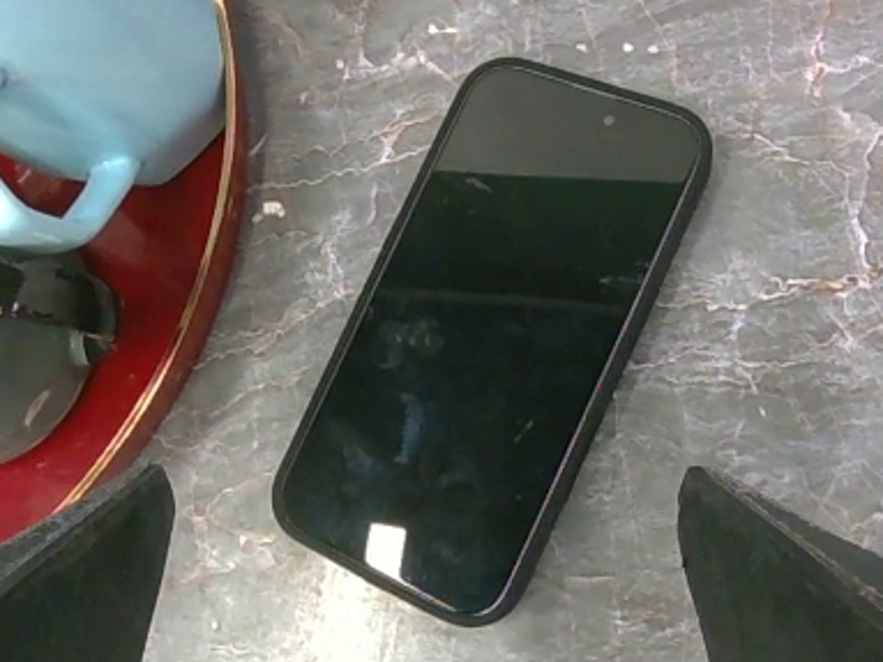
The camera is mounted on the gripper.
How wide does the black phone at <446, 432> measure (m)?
0.075
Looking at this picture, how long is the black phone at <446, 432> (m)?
0.149
